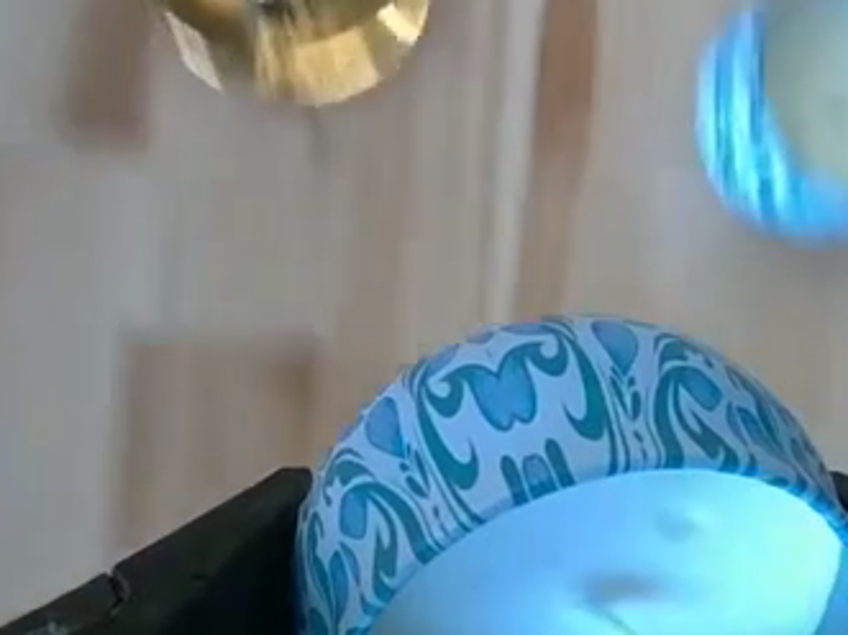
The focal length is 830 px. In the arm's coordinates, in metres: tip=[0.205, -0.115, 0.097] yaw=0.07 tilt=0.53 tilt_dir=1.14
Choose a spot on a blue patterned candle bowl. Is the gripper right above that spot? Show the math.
Blue patterned candle bowl: at (585, 582)
Going straight down, the gripper lands at: (561, 525)
Error right in the picture: about -0.004 m
Error up in the picture: about -0.006 m
Picture right, in the arm's axes = (cos(yaw), sin(yaw)) = (cos(0.07), sin(0.07)) = (0.998, 0.070)
Picture up, in the arm's axes = (-sin(yaw), cos(yaw)) = (-0.070, 0.998)
Move = error right * picture right + error up * picture up = -0.004 * (0.998, 0.070) + (-0.006) * (-0.070, 0.998) = (-0.004, -0.006) m
Target = tip + move = (0.205, -0.115) + (-0.004, -0.006) = (0.201, -0.121) m
Length of the move = sqrt((-0.004)^2 + (-0.006)^2) = 0.007 m
Lined up (within 0.02 m)? 0.007 < 0.02, so yes
